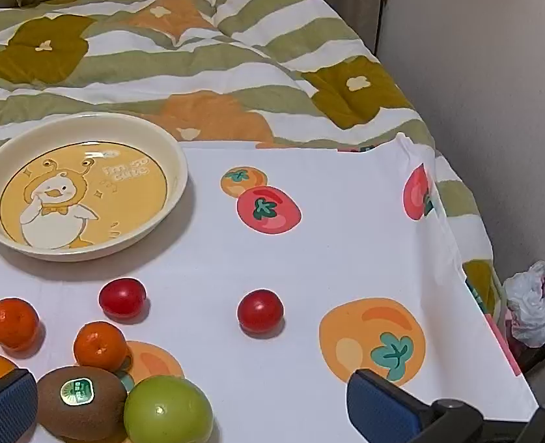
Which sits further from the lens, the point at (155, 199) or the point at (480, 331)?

The point at (155, 199).

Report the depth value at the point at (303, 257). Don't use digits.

Forty-two centimetres.

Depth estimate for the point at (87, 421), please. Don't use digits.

Twenty-six centimetres.

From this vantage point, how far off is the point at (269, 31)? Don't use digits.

One hundred eleven centimetres.

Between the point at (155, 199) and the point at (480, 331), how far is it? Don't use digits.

Thirty centimetres.

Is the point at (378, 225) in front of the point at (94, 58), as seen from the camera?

Yes.

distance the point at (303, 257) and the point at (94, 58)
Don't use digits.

Seventy-two centimetres.

